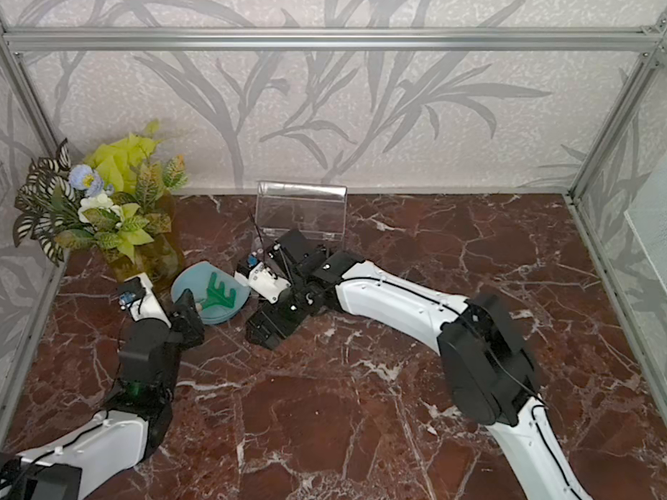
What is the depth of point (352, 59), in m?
1.021
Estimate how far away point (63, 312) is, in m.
1.030
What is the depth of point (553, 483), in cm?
62.2
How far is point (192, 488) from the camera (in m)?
0.823
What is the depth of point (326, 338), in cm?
99.5
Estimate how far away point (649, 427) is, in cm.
88.6
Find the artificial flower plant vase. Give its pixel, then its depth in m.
(115, 200), 0.908 m
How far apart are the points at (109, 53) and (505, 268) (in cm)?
89.4
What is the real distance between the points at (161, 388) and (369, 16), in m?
0.721
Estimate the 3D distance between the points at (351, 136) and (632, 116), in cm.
57.0
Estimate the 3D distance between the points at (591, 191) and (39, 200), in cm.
116.4
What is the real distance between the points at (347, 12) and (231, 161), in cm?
42.6
